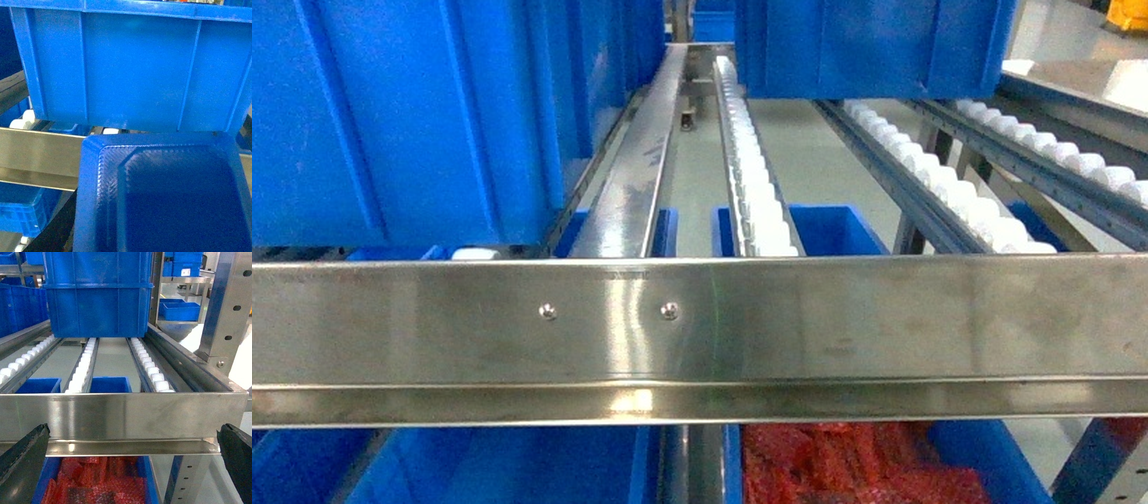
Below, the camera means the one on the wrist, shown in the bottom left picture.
### What's the left-right separation from the fingertips to the steel upright post seen at (230, 309)?
The left/right displacement of the steel upright post seen at (230, 309) relative to the tool tip is 168 mm to the right.

### How far is the steel upright post seen at (230, 309) from where the picture was taken?
Relative to the camera, the steel upright post seen at (230, 309) sits at a depth of 326 mm.

### Relative to the claw's center line in the wrist camera, how far up or down is the steel upright post seen at (230, 309)?
The up/down move of the end effector in its own frame that lines it up with the steel upright post seen at (230, 309) is 4 mm up.

